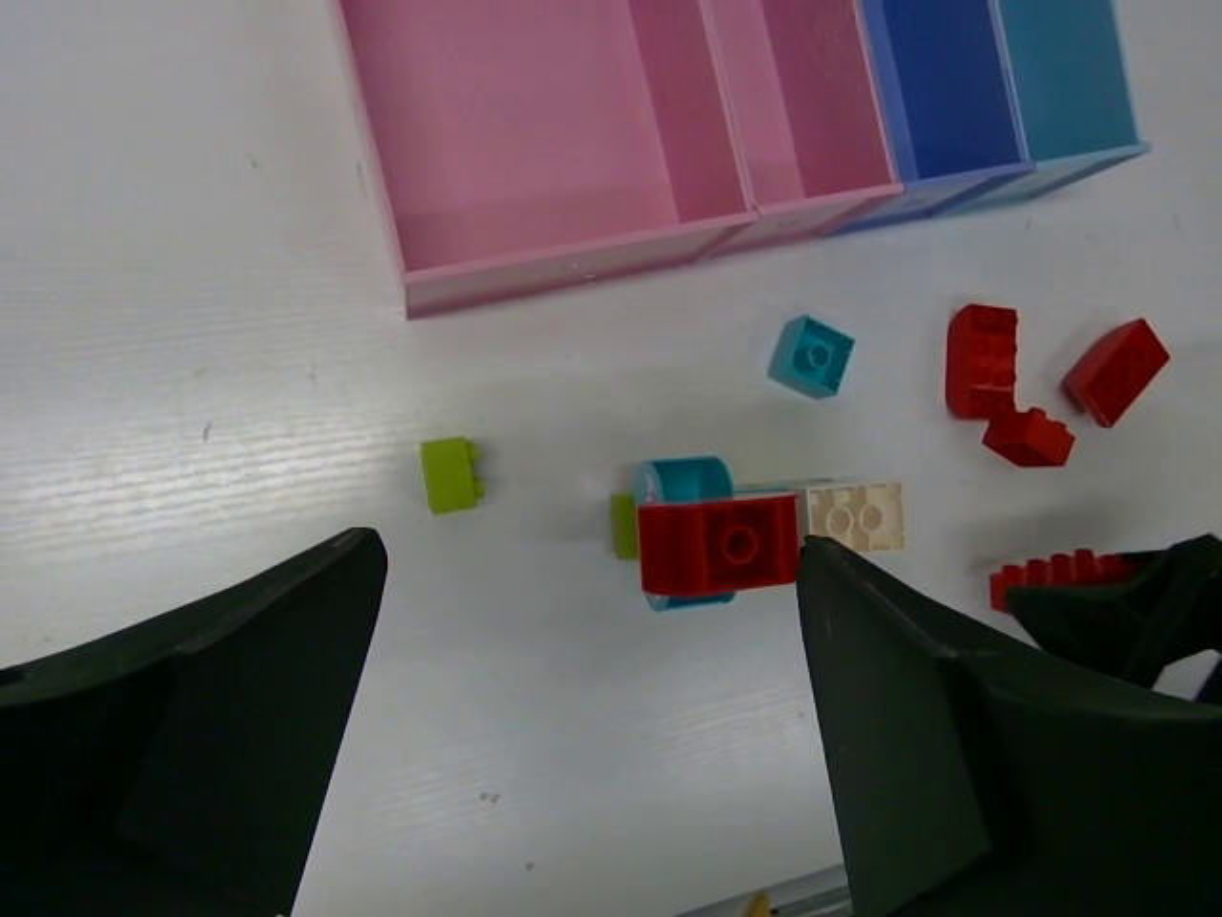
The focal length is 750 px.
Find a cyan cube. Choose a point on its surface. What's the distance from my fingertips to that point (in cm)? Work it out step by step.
Where the fingertips would meet: at (580, 549), depth ≈ 14.9 cm
Cyan cube: at (812, 354), depth ≈ 39.1 cm
Forward = object depth - fingertip depth = 39.1 - 14.9 = 24.2 cm
Right of the fingertips ≈ 11.1 cm
Down from the fingertips ≈ -7.4 cm
Distance = √(forward² + right² + down²) = √(24.2² + 11.1² + (-7.4)²) = 27.6 cm
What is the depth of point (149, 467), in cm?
31.9
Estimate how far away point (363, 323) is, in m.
0.343
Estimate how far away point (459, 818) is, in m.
0.352
